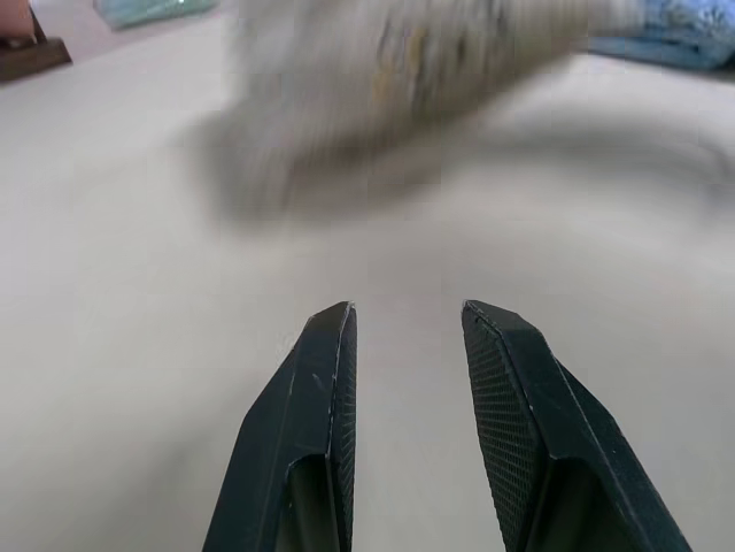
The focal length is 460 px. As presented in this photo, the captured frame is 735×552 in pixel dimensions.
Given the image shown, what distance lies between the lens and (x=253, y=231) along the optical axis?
0.21 metres

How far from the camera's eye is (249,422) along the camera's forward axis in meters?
0.06

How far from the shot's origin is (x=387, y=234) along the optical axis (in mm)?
212

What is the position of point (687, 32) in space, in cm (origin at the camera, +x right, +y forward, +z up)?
(24.5, 34.2, 18.7)

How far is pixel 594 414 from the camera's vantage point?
0.207ft

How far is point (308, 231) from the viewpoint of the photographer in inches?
8.37

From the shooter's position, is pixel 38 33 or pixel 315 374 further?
pixel 38 33

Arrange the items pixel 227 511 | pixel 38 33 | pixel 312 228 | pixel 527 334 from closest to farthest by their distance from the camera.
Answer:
pixel 227 511 → pixel 527 334 → pixel 312 228 → pixel 38 33

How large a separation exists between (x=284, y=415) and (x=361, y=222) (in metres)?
0.16

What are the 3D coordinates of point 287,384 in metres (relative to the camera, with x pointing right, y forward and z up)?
(-0.012, 0.068, -0.016)

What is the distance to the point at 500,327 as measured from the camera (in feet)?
0.25

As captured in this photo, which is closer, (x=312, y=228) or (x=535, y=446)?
(x=535, y=446)

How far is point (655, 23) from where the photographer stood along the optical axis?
13.77 inches

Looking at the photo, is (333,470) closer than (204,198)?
Yes

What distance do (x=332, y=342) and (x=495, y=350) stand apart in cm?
2.7

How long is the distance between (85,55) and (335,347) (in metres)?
0.47

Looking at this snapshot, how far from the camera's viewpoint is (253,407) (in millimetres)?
66

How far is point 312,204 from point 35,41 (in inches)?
12.58

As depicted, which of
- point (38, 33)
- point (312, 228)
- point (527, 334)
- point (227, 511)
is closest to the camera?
point (227, 511)

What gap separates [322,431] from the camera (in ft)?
0.20

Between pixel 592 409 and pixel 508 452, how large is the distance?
0.01m

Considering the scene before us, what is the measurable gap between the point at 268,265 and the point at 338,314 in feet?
0.39

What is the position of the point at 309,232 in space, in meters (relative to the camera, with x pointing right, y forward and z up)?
(-0.027, 0.212, 0.021)
